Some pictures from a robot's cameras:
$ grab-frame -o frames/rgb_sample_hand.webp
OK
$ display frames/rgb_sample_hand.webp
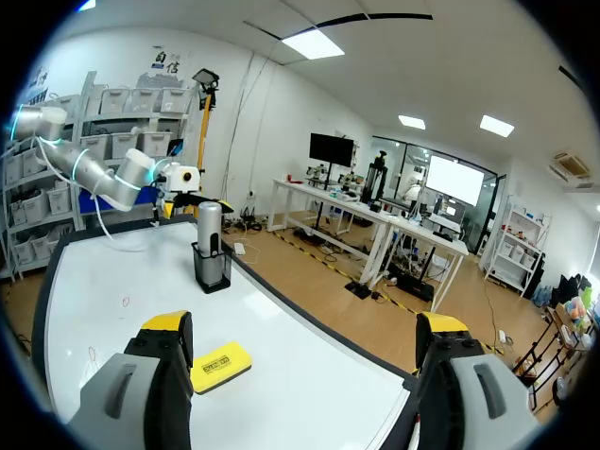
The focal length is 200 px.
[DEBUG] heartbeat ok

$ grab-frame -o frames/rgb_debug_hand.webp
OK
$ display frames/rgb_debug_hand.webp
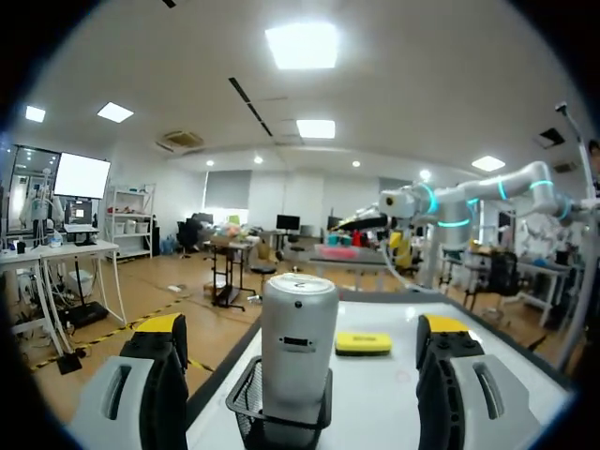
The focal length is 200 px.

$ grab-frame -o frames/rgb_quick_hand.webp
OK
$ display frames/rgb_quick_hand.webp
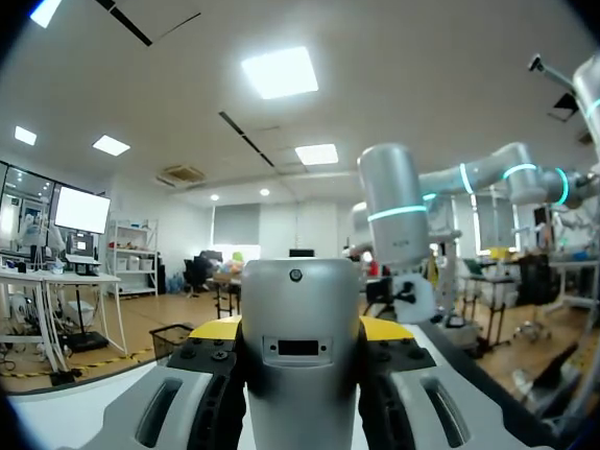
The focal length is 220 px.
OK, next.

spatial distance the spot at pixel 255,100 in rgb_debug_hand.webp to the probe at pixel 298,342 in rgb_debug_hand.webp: 287.3 cm
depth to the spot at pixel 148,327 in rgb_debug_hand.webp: 6.6 cm
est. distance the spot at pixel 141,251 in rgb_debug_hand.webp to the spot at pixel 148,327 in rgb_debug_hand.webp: 480.8 cm
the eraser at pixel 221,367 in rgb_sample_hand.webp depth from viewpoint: 21.7 cm
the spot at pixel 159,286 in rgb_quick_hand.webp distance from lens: 428.8 cm
